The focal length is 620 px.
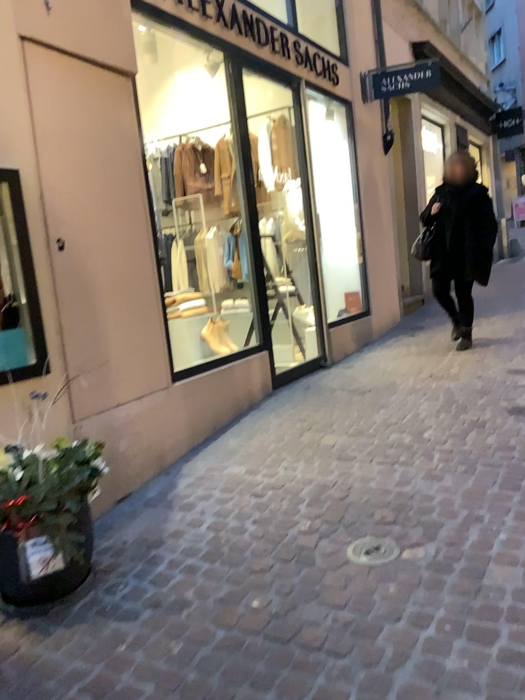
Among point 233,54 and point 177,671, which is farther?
point 233,54

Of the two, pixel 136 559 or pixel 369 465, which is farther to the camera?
pixel 369 465

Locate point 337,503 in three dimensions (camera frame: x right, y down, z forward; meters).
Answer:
(0.34, 0.70, 2.88)

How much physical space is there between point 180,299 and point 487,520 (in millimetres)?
2707

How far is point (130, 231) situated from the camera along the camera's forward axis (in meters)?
3.36

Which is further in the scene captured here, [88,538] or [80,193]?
[80,193]

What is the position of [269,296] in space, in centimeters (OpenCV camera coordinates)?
(5, -41, 477)

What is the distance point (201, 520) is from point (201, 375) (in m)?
1.24

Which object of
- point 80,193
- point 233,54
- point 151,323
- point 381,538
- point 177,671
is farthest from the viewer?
point 233,54

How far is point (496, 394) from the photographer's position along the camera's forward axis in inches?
162

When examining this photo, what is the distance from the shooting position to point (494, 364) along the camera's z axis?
4.84 meters

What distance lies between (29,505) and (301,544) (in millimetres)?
1067

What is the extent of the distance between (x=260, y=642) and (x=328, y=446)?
1641 mm

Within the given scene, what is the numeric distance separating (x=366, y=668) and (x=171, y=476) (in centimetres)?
177

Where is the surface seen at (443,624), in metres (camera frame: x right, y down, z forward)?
(0.57, 0.86, 1.98)

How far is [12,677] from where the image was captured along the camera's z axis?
6.54 ft

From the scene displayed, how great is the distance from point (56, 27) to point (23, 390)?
172 cm

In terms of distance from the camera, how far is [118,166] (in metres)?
3.30

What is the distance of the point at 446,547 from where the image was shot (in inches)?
94.7

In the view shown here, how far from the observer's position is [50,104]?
2.85 metres

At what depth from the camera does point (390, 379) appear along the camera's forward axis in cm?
478

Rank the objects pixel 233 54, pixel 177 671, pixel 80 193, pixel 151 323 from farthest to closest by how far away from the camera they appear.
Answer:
pixel 233 54 > pixel 151 323 > pixel 80 193 > pixel 177 671

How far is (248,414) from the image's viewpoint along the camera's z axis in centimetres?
424
